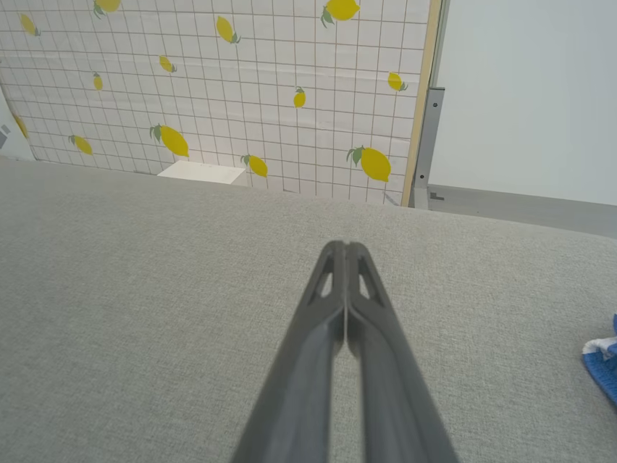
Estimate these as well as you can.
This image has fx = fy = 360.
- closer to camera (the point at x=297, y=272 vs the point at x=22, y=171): point at x=297, y=272
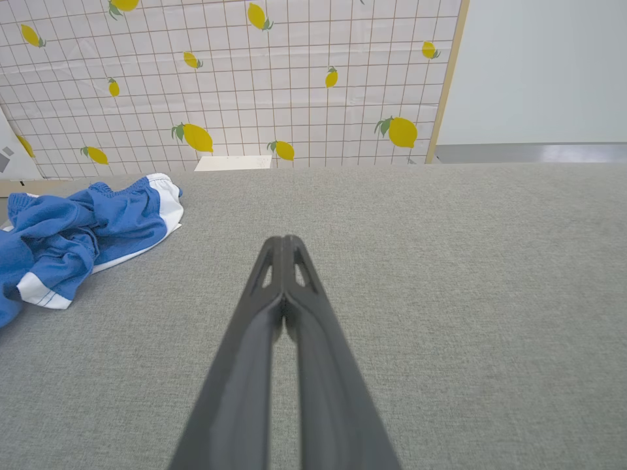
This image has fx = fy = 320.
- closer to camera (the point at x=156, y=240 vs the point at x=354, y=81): point at x=156, y=240
